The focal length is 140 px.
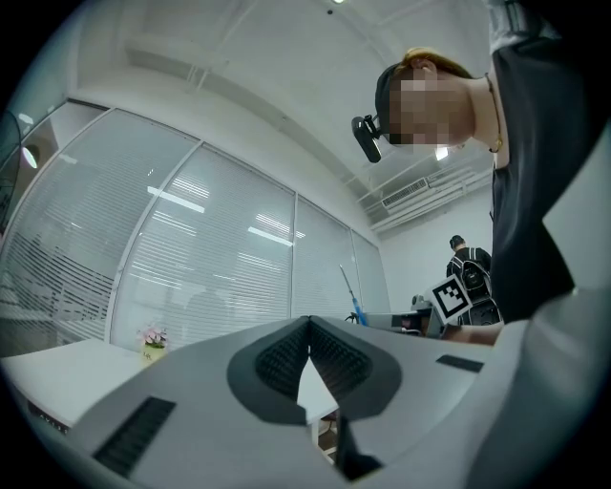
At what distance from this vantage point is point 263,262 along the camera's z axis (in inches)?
37.84

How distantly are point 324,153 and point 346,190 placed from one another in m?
0.729

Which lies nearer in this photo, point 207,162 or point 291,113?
point 207,162

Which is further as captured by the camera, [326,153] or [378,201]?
[378,201]

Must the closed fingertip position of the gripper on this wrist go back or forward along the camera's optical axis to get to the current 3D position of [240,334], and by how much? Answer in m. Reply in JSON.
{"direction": "back", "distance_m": 0.039}

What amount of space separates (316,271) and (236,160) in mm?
1188

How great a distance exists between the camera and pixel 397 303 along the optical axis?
200.4cm

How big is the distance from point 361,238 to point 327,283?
1.135 m

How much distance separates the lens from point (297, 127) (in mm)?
1613

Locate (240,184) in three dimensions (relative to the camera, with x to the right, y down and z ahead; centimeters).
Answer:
(-51.9, -46.8, 103.0)

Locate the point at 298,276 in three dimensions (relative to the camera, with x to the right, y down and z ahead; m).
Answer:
(-0.061, 0.255, 1.112)

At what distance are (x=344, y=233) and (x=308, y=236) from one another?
0.667m

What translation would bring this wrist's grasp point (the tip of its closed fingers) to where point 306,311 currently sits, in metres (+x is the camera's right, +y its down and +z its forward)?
(-0.001, 0.467, 0.934)

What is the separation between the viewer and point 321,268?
1.317 m

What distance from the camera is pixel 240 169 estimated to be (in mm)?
1072

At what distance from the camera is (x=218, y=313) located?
67.1 cm

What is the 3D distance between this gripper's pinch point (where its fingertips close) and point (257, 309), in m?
0.853

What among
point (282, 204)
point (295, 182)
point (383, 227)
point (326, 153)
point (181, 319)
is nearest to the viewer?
point (181, 319)

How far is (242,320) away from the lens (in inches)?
29.25

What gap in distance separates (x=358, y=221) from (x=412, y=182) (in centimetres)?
116.0

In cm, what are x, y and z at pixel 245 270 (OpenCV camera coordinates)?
(-38.0, 16.9, 86.3)

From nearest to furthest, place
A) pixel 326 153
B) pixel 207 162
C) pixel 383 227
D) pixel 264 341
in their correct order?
pixel 264 341
pixel 207 162
pixel 326 153
pixel 383 227

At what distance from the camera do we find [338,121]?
4.853ft

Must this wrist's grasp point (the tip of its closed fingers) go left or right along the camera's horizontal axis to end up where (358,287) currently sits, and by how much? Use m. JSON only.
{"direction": "right", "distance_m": 0.621}

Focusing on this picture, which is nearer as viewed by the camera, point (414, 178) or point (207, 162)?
point (207, 162)

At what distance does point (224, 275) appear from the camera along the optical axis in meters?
0.767

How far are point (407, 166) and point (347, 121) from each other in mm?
1238
